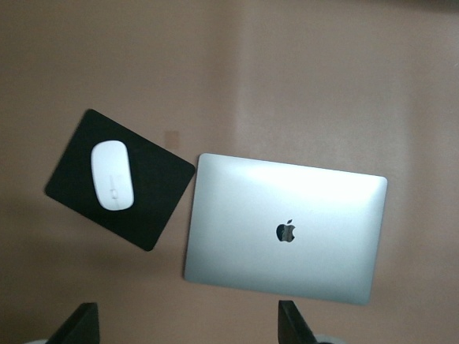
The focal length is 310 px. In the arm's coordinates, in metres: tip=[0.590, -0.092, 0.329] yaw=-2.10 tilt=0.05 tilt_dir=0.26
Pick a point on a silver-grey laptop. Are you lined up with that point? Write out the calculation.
Silver-grey laptop: at (285, 228)
Going straight down, the gripper lands at: (210, 220)
Offset right in the image ≈ 0.121 m
Offset up in the image ≈ -0.015 m
Image right, in the arm's axes = (cos(yaw), sin(yaw)) = (cos(-2.10), sin(-2.10)) = (-0.505, -0.863)
Image up, in the arm's axes = (-sin(yaw), cos(yaw)) = (0.863, -0.505)
Move = offset right × image right + offset up × image up = 0.121 × (-0.505, -0.863) + (-0.015) × (0.863, -0.505) = (-0.074, -0.097) m
Target = tip + move = (0.590, -0.092) + (-0.074, -0.097) = (0.516, -0.189) m
Distance to move = √((-0.074)² + (-0.097)²) = 0.122 m
Lined up (within 0.02 m)? 0.122 ≥ 0.02, so no
